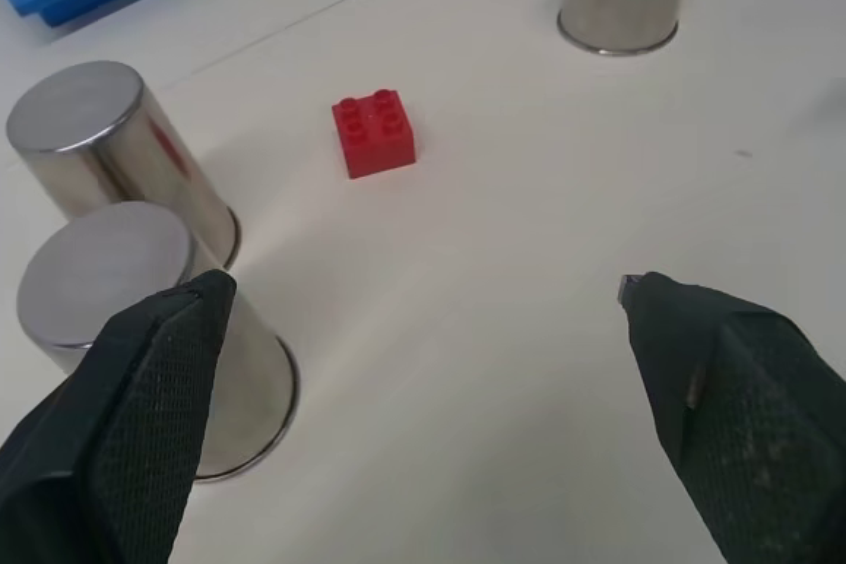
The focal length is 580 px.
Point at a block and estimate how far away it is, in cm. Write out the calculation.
Position in the image: (373, 135)
Edge pixels: (339, 141), (410, 123)
Span in the image = sqrt((410 - 339)^2 + (141 - 123)^2) = 73 px
Actual span: about 3.0 cm
Depth = focal length * actual span / span in the image = 580 * 3.0 / 73 = 23.8 cm
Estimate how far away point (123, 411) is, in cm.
6.2
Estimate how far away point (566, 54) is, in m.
0.278
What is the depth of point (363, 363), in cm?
19.4
